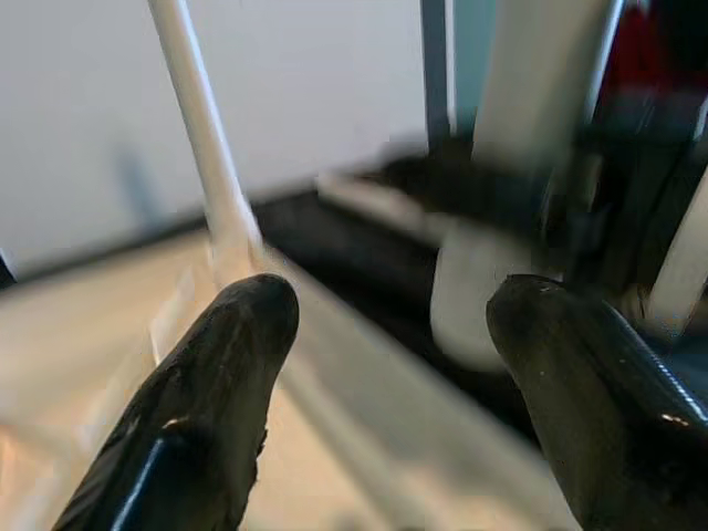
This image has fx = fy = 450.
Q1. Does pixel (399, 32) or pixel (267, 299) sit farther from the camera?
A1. Pixel (399, 32).

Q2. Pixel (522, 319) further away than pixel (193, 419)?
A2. Yes

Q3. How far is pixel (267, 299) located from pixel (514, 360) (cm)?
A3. Roughly 5.2 cm in a straight line.

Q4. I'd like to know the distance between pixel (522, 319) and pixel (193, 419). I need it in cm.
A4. ~6.2 cm

